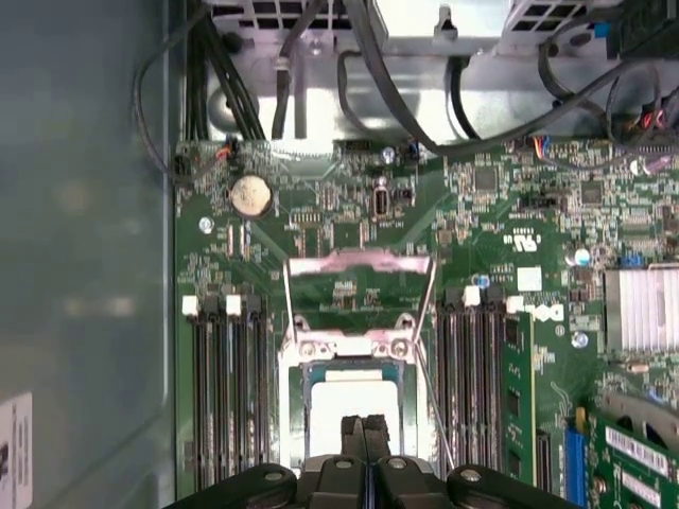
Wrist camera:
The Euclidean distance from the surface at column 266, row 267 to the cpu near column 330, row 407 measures eight centimetres.
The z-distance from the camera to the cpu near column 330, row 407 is twenty-one centimetres.
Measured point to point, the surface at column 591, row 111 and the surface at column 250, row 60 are nineteen centimetres apart.
